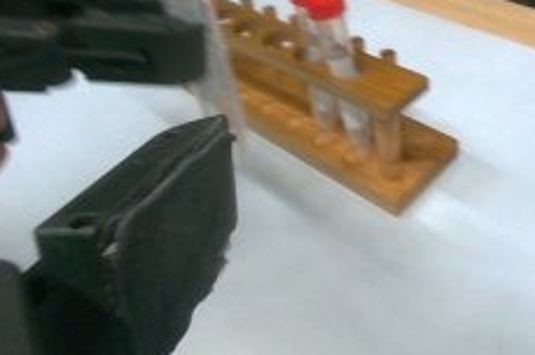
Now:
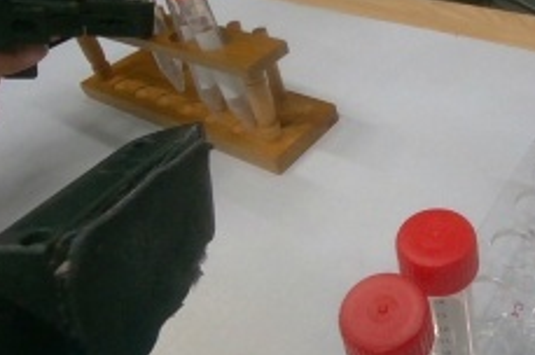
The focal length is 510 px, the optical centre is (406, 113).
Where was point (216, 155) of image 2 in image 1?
[329, 185]
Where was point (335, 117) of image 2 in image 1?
[454, 153]
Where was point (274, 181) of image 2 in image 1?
[392, 223]
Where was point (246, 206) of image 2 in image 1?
[362, 251]
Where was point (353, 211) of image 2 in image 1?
[484, 276]
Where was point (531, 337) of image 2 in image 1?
out of view
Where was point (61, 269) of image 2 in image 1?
on the gripper
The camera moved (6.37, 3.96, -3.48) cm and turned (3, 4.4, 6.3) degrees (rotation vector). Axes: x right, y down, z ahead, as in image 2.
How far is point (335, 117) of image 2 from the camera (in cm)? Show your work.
Match in image 1: (454, 153)
Lens distortion: small
Corrected for the turn = (454, 153) rotated by (-3, -4.4, -6.3) degrees = (420, 176)
Disparity in x = 420 − 335 = 85 px
Pixels from centre = 420 − 406 = 14 px
Depth = (focal length × move right − pixels from centre × move ahead) ÷ disparity = (510 × 6.37 − 14 × (-3.48)) ÷ 85 = (3248.7 − (-48.72)) ÷ 85 = 3297.42 ÷ 85 = 38.8 cm
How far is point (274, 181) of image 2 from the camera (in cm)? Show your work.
Match in image 1: (392, 223)
Lens distortion: small
Corrected for the turn = (392, 223) rotated by (-3, -4.4, -6.3) degrees = (366, 255)
Disparity in x = 366 − 274 = 92 px
Pixels from centre = 366 − 406 = -40 px
Depth = (focal length × move right − pixels from centre × move ahead) ÷ disparity = (510 × 6.37 − (-40) × (-3.48)) ÷ 92 = (3248.7 − 139.2) ÷ 92 = 3109.5 ÷ 92 = 33.8 cm
